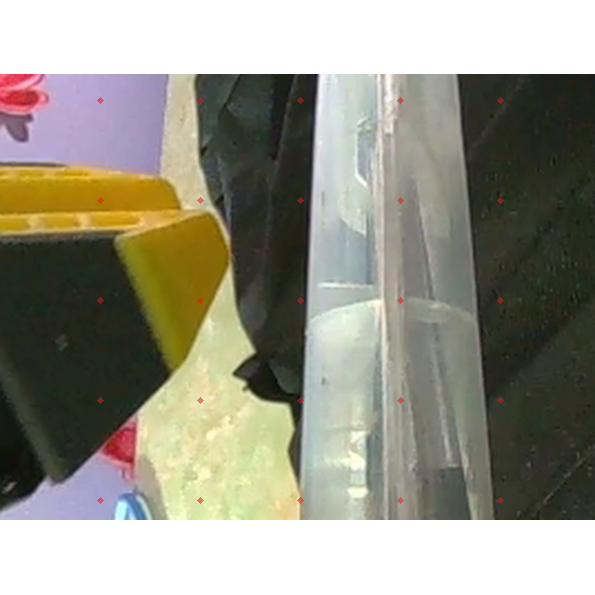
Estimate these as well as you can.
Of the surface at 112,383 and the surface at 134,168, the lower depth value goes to the surface at 112,383.
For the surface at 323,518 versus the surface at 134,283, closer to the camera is the surface at 323,518.
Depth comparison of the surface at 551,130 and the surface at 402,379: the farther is the surface at 551,130.
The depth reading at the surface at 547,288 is 21 centimeters.
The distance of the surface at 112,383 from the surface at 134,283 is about 2 centimeters.
